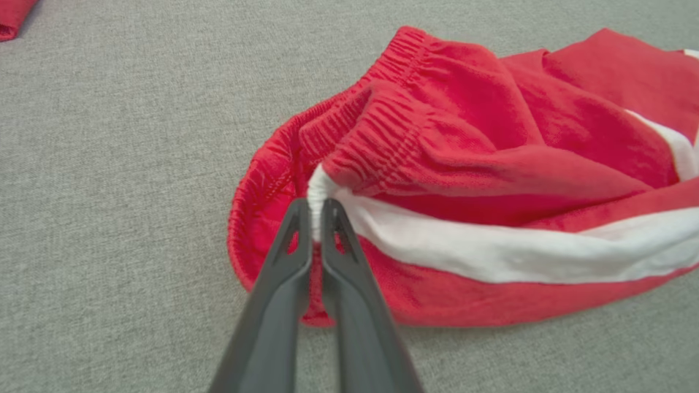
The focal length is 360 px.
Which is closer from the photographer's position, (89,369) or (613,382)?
(89,369)

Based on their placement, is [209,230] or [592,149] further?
[592,149]

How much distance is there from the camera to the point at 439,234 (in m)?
0.123

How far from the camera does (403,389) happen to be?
5.9 cm

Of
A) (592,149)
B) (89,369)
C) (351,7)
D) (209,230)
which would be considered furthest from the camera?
(351,7)

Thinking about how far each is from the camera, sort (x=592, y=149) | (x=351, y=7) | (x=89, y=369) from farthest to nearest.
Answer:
1. (x=351, y=7)
2. (x=592, y=149)
3. (x=89, y=369)

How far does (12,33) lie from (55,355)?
212 millimetres

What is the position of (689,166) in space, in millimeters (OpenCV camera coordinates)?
(145, -13, 165)

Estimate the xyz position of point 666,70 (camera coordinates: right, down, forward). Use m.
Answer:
(0.165, -0.066, 0.199)

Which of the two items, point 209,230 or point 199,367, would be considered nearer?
point 199,367

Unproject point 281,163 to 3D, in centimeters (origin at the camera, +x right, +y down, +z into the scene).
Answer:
(-2.9, -1.4, 14.9)

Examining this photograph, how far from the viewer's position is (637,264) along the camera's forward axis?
148 mm

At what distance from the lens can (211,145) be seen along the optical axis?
0.174m

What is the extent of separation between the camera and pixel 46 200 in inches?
5.67

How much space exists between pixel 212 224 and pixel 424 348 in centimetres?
10.2

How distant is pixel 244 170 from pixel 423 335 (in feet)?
0.353

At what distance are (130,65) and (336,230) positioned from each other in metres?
0.184

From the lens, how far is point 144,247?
14.2 centimetres

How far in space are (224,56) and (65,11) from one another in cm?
12.9

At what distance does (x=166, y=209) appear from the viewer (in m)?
0.152

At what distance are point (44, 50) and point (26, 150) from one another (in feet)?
0.281

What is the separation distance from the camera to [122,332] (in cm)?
12.5

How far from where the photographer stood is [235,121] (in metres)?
0.184
